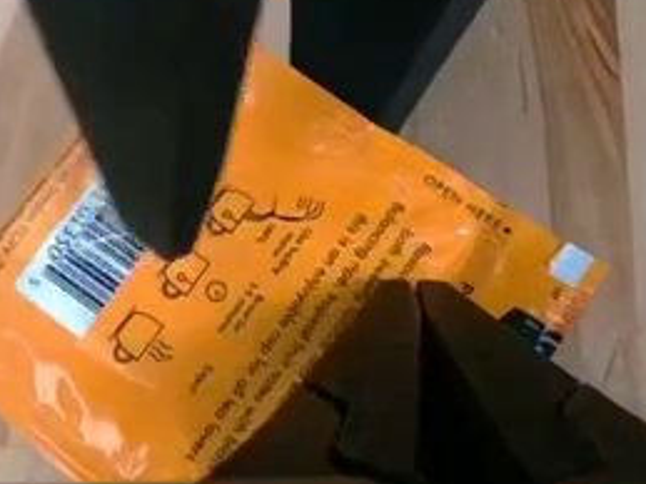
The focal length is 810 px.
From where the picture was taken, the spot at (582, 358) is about 9 centimetres away.
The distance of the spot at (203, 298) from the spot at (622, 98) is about 5 centimetres.
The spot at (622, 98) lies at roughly 9 centimetres from the camera.
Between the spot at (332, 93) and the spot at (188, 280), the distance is 3 centimetres.
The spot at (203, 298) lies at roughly 10 centimetres from the camera.
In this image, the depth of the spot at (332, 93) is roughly 10 centimetres.
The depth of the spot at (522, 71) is 10 centimetres.
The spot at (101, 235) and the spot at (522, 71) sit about 6 centimetres from each other.
